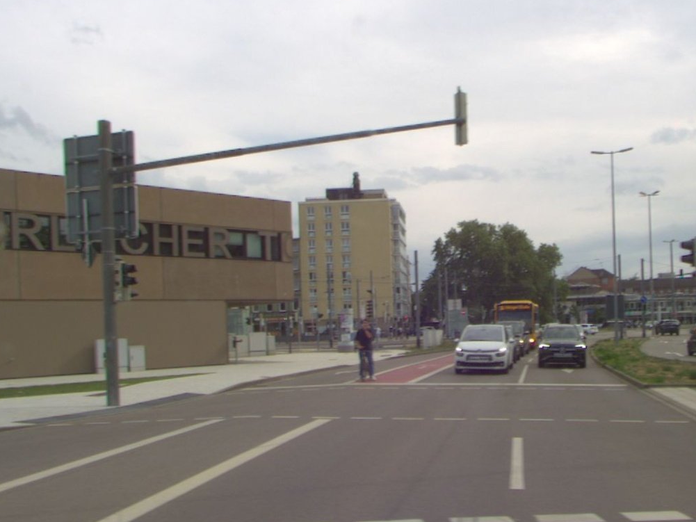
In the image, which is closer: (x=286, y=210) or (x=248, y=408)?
(x=248, y=408)

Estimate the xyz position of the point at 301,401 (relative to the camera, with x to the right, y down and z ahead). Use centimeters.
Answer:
(-97, 282, 1423)

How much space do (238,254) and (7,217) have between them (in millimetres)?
12532

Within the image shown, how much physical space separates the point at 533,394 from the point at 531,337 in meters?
27.0

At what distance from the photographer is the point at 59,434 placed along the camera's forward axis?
10.8 m

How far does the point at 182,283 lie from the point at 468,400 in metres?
19.6

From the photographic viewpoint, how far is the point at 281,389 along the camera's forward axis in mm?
18459

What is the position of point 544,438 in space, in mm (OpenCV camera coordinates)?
(2692, 2323, 8959)

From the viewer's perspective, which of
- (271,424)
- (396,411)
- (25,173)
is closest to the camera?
(271,424)

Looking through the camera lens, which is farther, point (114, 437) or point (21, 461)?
point (114, 437)

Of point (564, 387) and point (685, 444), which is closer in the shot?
point (685, 444)

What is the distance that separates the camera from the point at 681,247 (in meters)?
13.0

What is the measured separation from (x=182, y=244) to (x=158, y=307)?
2.96 metres

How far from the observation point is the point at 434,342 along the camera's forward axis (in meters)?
47.7

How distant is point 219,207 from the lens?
32103mm

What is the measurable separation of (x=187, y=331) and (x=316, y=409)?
18887mm

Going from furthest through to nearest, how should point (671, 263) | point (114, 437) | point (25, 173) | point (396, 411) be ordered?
point (671, 263) > point (25, 173) > point (396, 411) > point (114, 437)

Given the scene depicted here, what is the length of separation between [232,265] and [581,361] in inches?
638

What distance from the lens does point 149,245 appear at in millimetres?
30061

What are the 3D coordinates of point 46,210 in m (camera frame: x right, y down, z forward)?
(-11.46, -1.78, 27.89)

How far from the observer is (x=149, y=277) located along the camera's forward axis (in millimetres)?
29887

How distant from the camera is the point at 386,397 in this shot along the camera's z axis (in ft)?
49.0

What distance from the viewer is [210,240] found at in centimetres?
3179
